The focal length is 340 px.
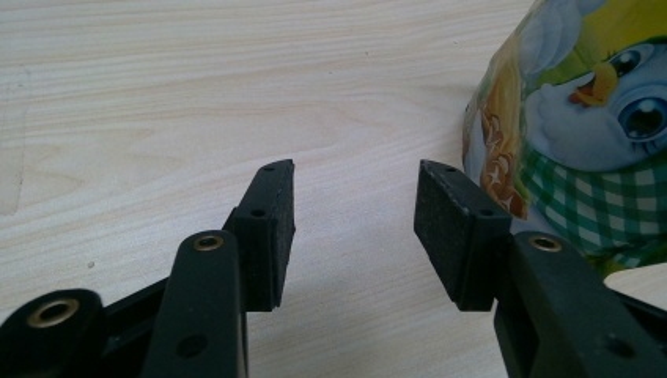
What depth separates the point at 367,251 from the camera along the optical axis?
144mm

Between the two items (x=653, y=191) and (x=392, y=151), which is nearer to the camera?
(x=653, y=191)

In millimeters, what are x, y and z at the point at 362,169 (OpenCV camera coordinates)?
(14, -10, 166)

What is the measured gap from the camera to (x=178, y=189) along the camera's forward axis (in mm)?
149

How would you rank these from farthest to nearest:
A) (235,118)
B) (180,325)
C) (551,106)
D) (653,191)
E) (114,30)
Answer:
(114,30) → (235,118) → (551,106) → (653,191) → (180,325)

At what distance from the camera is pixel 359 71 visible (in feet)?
0.665

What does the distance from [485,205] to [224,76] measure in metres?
0.159

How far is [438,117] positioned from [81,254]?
179mm

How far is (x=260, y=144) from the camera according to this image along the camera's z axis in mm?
167

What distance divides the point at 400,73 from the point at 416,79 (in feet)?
0.034

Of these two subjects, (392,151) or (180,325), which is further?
(392,151)

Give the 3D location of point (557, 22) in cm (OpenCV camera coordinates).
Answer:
(6.9, -5.2, 10.5)

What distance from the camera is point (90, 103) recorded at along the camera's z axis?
169mm

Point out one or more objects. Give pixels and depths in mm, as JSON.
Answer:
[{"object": "pouch", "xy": [587, 125], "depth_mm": 92}]

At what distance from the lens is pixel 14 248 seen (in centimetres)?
12.9

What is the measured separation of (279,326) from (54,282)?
8.4 centimetres

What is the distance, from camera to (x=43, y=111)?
16.3 cm

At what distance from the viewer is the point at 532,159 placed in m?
0.112
